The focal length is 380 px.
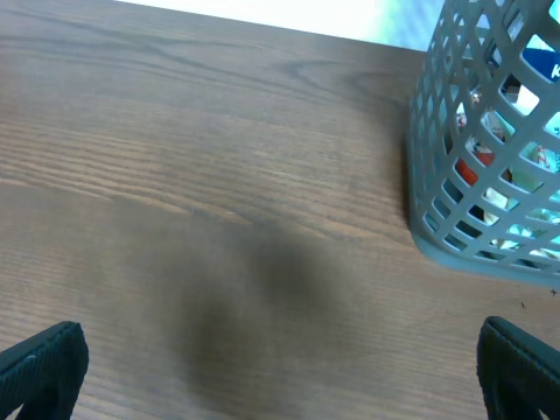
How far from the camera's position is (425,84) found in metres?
0.373

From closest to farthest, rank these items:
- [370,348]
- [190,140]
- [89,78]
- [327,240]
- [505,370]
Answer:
[505,370], [370,348], [327,240], [190,140], [89,78]

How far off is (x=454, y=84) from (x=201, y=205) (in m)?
0.240

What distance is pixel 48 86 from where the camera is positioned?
0.439 meters

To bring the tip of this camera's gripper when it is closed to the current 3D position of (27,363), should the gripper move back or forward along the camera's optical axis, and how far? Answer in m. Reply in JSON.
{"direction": "back", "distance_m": 0.022}

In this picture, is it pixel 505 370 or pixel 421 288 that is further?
pixel 421 288

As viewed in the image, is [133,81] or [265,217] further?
[133,81]

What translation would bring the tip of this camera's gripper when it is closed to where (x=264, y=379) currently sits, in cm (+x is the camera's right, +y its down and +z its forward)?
(-0.8, 9.5, 19.2)

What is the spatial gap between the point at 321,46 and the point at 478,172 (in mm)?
368

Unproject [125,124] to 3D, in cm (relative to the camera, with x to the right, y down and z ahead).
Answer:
(-17.4, -9.6, 41.9)

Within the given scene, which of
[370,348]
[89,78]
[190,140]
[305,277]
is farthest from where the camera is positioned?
[89,78]

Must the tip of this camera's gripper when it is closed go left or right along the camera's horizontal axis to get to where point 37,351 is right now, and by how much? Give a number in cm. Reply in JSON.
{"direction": "left", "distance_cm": 4.6}

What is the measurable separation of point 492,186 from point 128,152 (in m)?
0.336

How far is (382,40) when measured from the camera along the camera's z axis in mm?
564

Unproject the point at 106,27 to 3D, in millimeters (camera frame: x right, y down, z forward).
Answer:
(-243, -255, 517)

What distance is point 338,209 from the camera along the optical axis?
0.385m

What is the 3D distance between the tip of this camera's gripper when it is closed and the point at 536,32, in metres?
0.200

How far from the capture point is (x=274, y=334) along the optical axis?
307mm

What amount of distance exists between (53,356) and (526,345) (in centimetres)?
9.7

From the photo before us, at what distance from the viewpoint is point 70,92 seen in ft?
1.432

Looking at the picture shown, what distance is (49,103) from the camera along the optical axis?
42.4 centimetres

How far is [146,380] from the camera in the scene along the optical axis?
27.6cm

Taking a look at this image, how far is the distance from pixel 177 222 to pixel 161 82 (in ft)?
0.686

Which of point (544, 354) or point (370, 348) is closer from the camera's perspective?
point (544, 354)

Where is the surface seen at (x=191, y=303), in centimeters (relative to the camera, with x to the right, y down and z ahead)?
(-7.4, 7.8, 31.2)

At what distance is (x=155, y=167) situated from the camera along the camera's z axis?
388mm

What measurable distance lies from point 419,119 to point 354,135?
0.089m
